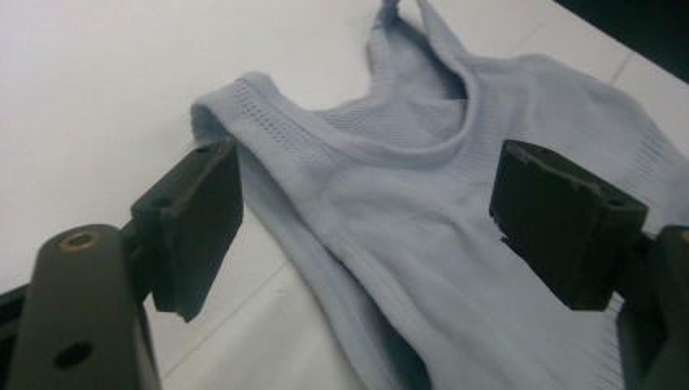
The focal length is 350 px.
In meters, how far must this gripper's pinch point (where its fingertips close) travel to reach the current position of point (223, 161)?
0.04

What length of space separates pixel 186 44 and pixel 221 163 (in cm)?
19.3

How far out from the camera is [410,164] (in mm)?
232

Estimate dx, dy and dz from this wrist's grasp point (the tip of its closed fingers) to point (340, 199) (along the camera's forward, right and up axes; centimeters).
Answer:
(10.2, -0.7, -0.7)

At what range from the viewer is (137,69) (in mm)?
220

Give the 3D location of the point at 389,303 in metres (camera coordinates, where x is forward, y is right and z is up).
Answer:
(0.180, 0.023, -0.055)

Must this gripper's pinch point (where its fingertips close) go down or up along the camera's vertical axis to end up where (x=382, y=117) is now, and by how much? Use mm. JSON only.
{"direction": "up", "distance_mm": 50}

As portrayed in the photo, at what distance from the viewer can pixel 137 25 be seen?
23.8cm

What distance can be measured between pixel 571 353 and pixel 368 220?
5.42 inches

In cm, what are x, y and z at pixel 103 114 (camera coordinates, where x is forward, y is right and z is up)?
(19.9, -13.7, 4.6)

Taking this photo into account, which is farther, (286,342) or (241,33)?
(241,33)

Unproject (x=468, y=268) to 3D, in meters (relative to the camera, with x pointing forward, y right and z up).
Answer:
(0.209, 0.074, -0.044)

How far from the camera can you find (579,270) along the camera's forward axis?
0.08 m

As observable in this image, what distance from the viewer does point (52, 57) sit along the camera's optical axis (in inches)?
8.23

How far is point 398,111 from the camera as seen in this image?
0.26 metres

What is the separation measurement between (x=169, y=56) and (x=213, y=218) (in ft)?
0.63

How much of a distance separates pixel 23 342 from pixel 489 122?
0.936 ft

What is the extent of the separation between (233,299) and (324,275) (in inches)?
1.83

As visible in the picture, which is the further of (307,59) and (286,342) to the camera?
(307,59)

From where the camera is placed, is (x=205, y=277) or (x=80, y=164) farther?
(x=80, y=164)

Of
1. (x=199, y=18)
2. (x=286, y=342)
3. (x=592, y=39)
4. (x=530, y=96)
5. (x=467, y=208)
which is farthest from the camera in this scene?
(x=592, y=39)

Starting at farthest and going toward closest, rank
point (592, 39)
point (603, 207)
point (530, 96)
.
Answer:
1. point (592, 39)
2. point (530, 96)
3. point (603, 207)

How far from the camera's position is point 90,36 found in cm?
22.3

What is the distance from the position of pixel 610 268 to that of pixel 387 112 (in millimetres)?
193

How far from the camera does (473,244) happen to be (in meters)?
0.22

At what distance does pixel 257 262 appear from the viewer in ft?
0.59

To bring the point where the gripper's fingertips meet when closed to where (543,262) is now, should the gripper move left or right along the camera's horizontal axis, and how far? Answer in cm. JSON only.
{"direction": "right", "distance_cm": 4.5}
